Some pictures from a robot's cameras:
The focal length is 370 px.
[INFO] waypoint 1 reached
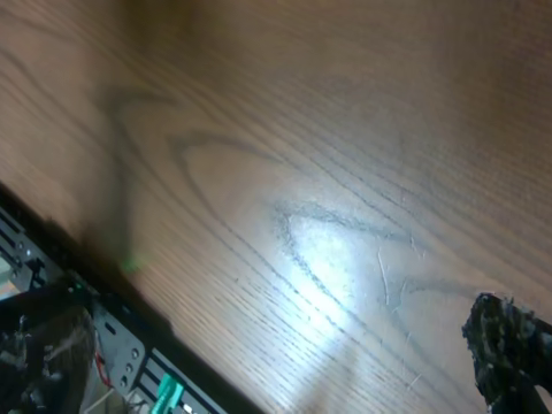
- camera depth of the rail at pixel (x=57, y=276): 14.7in
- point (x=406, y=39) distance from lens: 9.2in
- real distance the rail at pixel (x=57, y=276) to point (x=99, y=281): 1.6in
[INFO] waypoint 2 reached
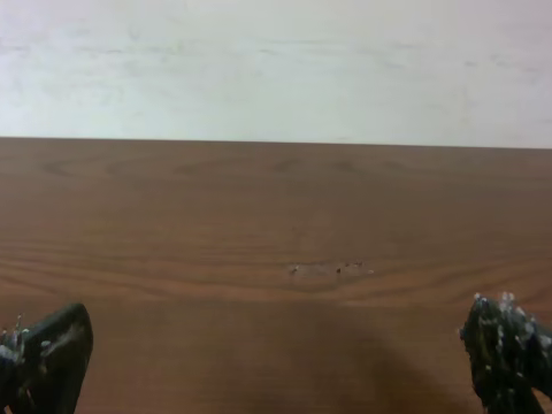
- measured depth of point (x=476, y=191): 19.3in
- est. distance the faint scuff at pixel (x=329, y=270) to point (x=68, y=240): 10.7in
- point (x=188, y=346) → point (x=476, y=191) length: 16.2in
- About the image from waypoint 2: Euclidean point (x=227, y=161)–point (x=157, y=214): 6.2in
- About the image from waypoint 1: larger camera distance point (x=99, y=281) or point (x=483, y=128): point (x=99, y=281)
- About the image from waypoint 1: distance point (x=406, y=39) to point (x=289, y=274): 7.2in
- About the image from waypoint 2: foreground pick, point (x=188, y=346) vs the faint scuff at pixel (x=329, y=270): point (x=188, y=346)
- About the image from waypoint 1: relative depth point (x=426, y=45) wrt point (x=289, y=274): -2.5in
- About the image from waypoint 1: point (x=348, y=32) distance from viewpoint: 9.7in
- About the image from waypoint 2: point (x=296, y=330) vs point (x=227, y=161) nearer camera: point (x=296, y=330)
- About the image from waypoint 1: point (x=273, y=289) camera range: 11.8in
